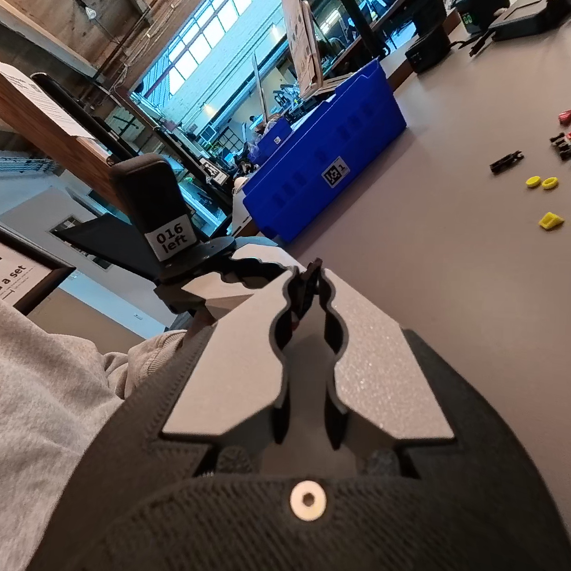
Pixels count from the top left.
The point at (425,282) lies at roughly 0.208 m from the camera.
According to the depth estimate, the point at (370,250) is 0.298 m from the camera.
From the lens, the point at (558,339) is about 0.123 m away.
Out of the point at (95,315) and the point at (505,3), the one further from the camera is the point at (95,315).
